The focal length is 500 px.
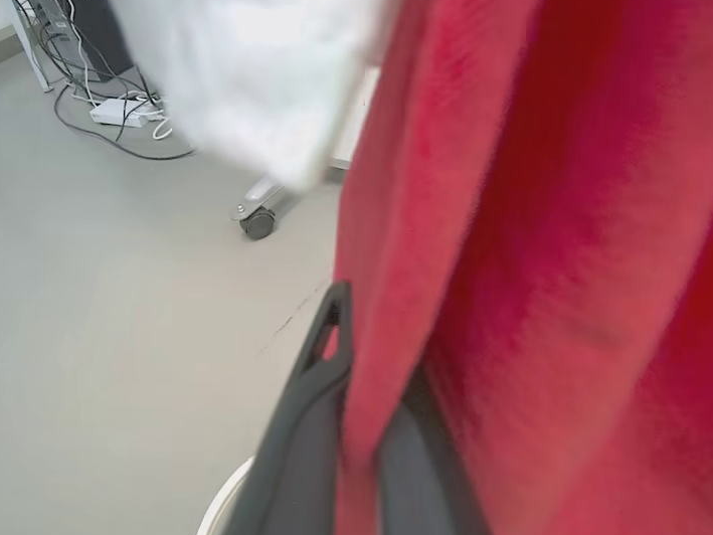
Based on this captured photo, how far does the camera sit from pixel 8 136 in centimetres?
154.3

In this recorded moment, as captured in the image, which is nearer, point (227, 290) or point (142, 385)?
point (142, 385)

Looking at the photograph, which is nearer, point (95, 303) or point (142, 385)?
point (142, 385)

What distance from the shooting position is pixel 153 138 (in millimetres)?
1330

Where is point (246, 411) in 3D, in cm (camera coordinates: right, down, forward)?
(-14.9, 19.5, 66.6)

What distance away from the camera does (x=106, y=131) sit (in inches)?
56.23

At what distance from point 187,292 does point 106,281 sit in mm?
191

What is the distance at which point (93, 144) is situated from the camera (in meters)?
1.371

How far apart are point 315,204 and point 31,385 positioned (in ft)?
1.871

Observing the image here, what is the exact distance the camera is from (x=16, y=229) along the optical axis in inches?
44.28

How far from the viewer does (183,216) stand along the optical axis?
1033 millimetres

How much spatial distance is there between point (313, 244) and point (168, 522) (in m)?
0.487

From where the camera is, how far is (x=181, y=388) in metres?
0.716

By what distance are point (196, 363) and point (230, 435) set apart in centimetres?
14.5

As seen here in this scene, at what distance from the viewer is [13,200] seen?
1.233 meters

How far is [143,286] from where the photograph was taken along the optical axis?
896 millimetres

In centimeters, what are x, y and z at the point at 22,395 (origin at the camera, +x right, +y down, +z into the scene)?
(-52.4, 20.1, 76.4)

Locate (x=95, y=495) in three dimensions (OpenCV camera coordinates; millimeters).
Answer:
(-333, 290, 620)

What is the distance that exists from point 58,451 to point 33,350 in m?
0.235

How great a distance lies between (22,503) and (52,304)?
39.3 centimetres
